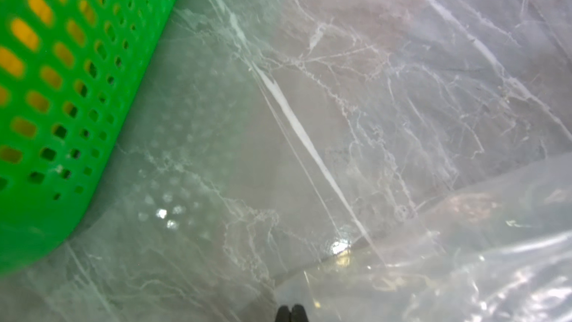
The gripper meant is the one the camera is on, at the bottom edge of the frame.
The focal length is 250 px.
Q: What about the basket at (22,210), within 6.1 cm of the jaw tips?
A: no
